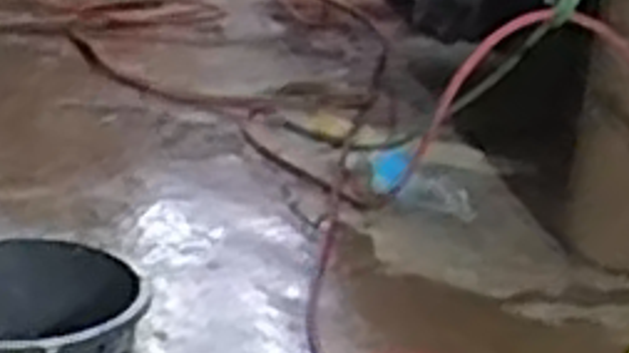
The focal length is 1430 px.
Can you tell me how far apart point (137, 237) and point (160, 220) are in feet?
0.146

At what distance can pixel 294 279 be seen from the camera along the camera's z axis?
2122mm

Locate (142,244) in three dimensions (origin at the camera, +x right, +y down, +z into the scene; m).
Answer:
(-0.266, 0.106, 2.238)

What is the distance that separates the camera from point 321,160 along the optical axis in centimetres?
233.1

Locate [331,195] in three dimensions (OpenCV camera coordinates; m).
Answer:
(0.027, 0.029, 2.245)

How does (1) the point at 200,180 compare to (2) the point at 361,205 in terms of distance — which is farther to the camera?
(1) the point at 200,180

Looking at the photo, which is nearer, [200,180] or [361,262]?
[361,262]

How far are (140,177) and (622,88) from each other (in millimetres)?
1014

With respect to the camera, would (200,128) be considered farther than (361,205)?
Yes

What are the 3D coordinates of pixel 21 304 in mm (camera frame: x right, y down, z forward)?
(-329, 144, 1620)

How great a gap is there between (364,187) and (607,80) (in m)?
0.399

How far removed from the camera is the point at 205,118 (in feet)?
8.682

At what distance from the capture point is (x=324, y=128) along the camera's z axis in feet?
7.777

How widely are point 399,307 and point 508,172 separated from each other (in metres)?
0.277

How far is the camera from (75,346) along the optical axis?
1.446 m

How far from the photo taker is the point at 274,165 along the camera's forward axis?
244.1 cm

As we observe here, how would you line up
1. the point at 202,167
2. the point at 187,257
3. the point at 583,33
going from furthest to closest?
the point at 202,167 → the point at 187,257 → the point at 583,33

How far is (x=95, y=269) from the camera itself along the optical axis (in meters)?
1.574

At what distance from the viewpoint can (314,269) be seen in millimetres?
2112

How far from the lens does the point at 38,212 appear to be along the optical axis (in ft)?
7.756

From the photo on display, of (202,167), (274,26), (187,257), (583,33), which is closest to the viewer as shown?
(583,33)

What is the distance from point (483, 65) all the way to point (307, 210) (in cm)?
38.0

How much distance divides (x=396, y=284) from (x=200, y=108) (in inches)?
28.08
